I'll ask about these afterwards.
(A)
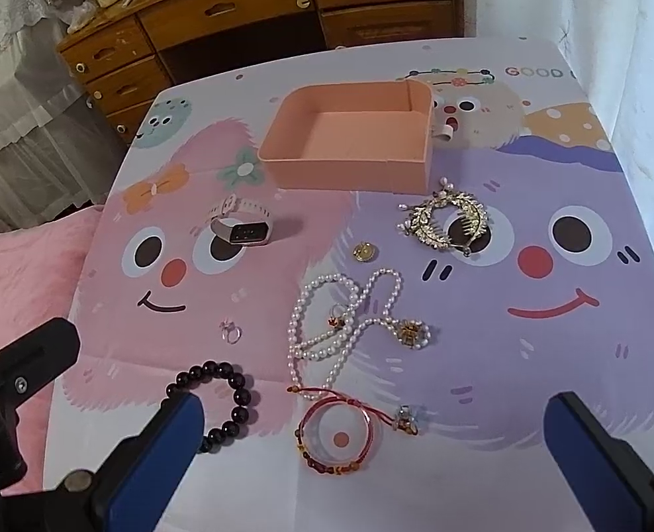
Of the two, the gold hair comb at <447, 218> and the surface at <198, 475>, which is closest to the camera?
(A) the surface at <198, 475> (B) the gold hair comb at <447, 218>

A

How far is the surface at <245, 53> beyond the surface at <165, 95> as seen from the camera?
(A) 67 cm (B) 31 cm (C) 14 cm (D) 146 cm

A

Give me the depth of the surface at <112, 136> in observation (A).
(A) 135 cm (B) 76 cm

A

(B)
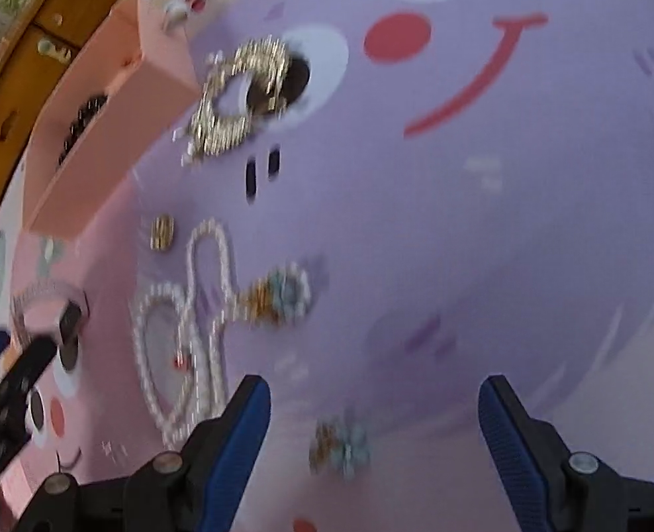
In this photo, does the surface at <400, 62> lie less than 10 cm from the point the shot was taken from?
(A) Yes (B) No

B

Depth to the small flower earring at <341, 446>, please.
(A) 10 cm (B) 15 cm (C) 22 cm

B

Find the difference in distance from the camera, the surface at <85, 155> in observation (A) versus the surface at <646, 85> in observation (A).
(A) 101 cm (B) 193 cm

A

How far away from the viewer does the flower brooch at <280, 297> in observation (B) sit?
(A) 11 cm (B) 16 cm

B

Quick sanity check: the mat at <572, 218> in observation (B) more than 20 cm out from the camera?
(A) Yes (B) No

B

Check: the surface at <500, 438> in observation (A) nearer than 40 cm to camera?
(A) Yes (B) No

A

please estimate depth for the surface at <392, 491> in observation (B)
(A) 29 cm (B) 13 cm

B

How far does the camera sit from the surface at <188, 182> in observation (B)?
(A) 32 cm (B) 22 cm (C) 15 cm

B

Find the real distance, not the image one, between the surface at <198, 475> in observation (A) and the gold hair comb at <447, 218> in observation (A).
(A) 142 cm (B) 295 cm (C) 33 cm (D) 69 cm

C

